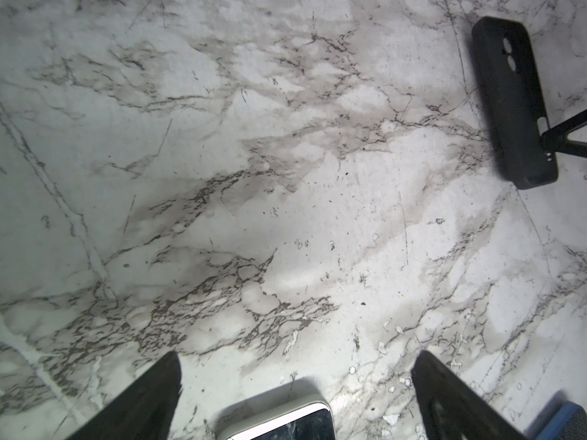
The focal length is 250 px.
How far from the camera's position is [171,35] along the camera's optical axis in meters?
0.159

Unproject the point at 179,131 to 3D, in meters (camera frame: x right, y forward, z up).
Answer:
(-0.070, 0.154, 0.051)

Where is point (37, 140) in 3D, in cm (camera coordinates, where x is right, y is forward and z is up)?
(-13.6, 13.3, 3.9)

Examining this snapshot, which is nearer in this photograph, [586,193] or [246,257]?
[246,257]

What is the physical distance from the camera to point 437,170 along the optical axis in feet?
0.685

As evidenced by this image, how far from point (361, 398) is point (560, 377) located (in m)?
0.213

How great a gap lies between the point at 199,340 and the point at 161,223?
0.068 m

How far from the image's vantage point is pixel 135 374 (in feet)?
0.259

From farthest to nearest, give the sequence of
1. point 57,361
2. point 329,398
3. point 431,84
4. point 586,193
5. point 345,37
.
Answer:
point 586,193, point 431,84, point 345,37, point 329,398, point 57,361

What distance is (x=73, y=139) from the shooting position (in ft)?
0.452

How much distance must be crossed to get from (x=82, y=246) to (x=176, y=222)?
48 millimetres

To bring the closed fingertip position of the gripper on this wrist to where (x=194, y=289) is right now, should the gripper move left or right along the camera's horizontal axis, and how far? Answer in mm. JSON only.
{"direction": "left", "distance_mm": 59}

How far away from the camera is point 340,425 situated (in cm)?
16.3

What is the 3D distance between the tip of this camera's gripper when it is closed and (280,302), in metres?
0.068

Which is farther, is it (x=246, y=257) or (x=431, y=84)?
(x=431, y=84)

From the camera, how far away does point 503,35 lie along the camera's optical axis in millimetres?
230

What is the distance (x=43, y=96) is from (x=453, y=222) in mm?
288

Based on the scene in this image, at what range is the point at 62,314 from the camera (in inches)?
5.03

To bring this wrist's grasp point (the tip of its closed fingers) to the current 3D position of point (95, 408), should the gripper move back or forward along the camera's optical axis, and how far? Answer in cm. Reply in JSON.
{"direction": "back", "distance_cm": 2.8}

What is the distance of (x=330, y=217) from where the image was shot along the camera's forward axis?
0.176 meters

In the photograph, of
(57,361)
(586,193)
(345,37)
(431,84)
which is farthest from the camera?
(586,193)

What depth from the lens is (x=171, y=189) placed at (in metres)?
0.149

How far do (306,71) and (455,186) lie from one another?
0.501 feet

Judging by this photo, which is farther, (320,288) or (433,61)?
(433,61)

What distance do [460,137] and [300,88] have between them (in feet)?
0.492

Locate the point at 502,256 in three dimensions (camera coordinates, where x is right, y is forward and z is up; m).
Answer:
(0.188, 0.220, -0.030)

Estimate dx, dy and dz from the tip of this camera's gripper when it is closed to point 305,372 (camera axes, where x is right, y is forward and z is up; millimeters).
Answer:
(8, 67, -41)
